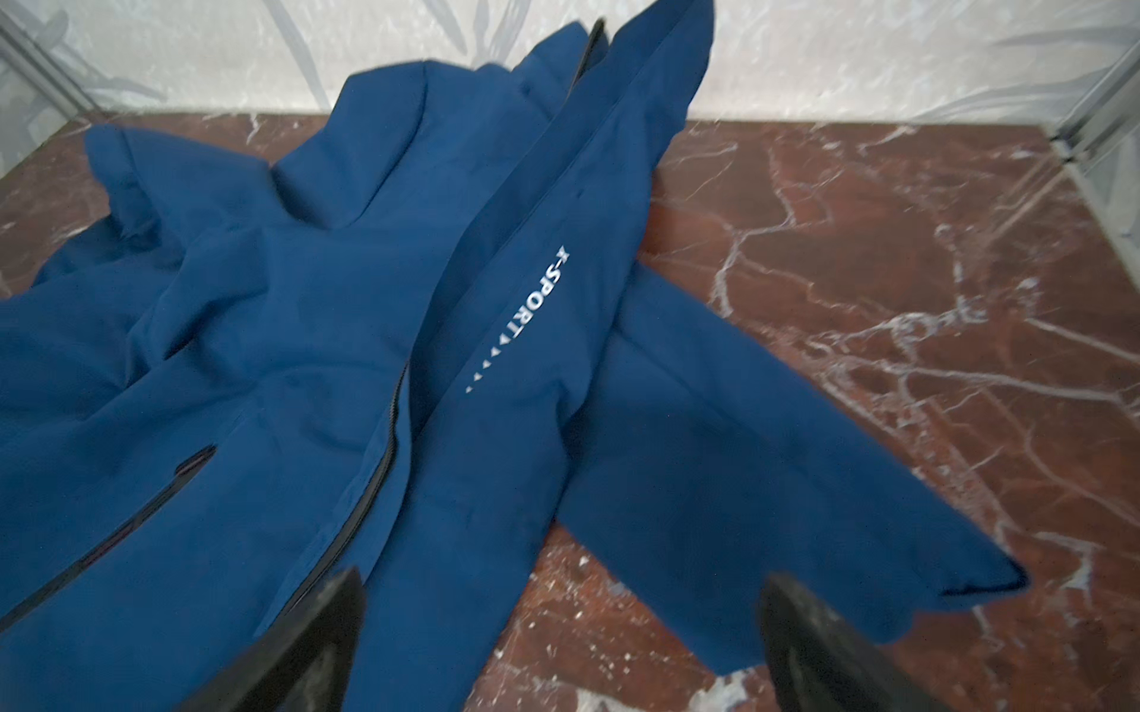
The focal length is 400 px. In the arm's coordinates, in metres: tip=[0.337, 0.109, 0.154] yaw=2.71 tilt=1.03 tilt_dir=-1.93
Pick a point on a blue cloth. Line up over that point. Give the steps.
Blue cloth: at (433, 243)
Where the gripper would land: (581, 609)
Gap right in the image: about -0.085 m
Gap up in the image: about 0.192 m
Image right, in the arm's axes = (cos(yaw), sin(yaw)) = (cos(2.71), sin(2.71)) = (-0.908, 0.418)
Image up, in the arm's axes = (-sin(yaw), cos(yaw)) = (-0.418, -0.908)
Move = gap right * image right + gap up * image up = -0.085 * (-0.908, 0.418) + 0.192 * (-0.418, -0.908) = (-0.003, -0.210) m
Target = tip + move = (0.337, 0.109) + (-0.003, -0.210) = (0.334, -0.101) m
Length of the move = sqrt((-0.003)^2 + (-0.210)^2) = 0.210 m
Lined up before the move (within 0.02 m)? 0.210 >= 0.02, so no
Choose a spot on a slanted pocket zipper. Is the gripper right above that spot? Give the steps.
Slanted pocket zipper: at (184, 473)
Where the gripper would land: (581, 609)
Gap right in the image: about -0.251 m
Gap up in the image: about 0.072 m
Image right, in the arm's axes = (cos(yaw), sin(yaw)) = (cos(2.71), sin(2.71)) = (-0.908, 0.418)
Image up, in the arm's axes = (-sin(yaw), cos(yaw)) = (-0.418, -0.908)
Move = gap right * image right + gap up * image up = -0.251 * (-0.908, 0.418) + 0.072 * (-0.418, -0.908) = (0.198, -0.170) m
Target = tip + move = (0.337, 0.109) + (0.198, -0.170) = (0.535, -0.061) m
Length of the move = sqrt(0.198^2 + (-0.170)^2) = 0.261 m
Lined up (within 0.02 m)? 0.261 >= 0.02, so no
